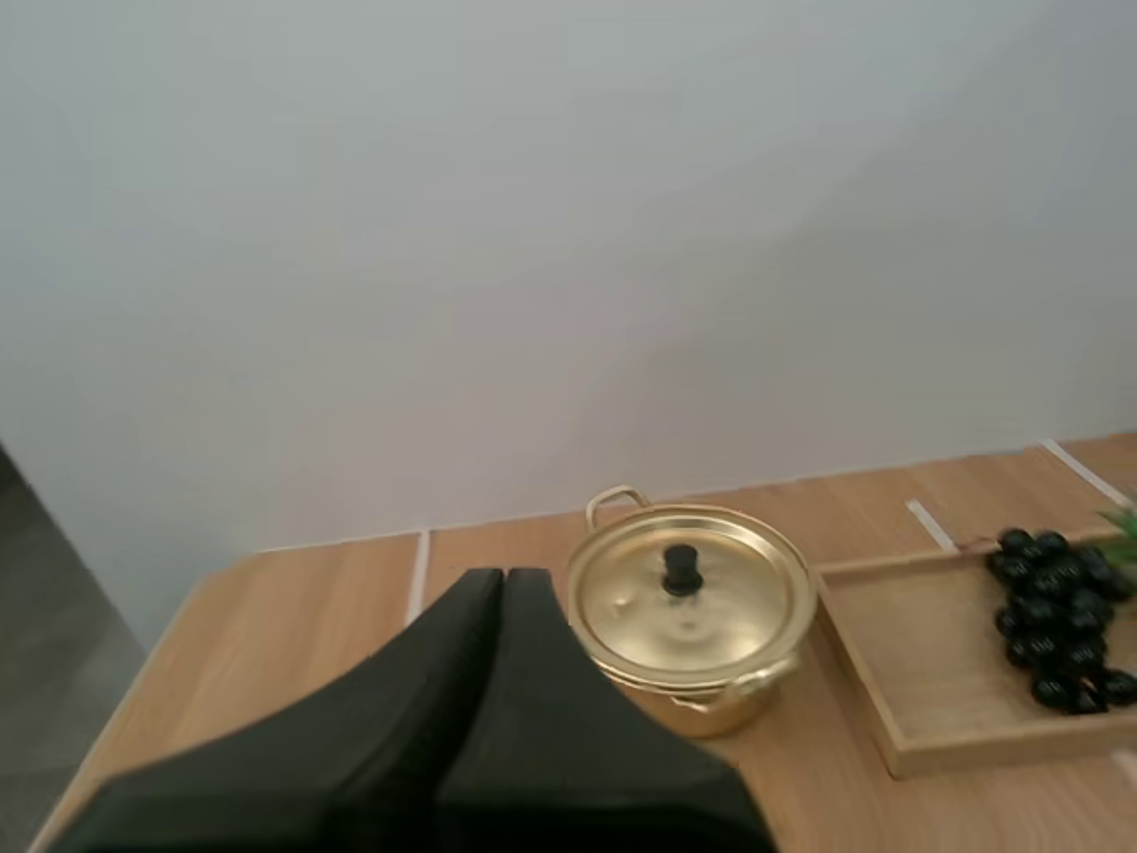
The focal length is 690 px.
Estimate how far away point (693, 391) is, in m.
0.61
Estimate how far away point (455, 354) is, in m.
0.58
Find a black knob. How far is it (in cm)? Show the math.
Pixel: (681, 558)
Opposite edges: (683, 544), (683, 596)
Span in pixels = 596 - 544 = 52 px
True span: about 3.3 cm
Distance = focal length * true span / span in pixels = 690 * 3.3 / 52 = 43.8 cm
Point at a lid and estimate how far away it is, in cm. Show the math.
Pixel: (693, 596)
Opposite edges: (571, 573), (807, 625)
Span in pixels = sqrt((807 - 571)^2 + (625 - 573)^2) = 242 px
True span: about 15.9 cm
Distance = focal length * true span / span in pixels = 690 * 15.9 / 242 = 45.3 cm
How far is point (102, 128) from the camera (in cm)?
47.6
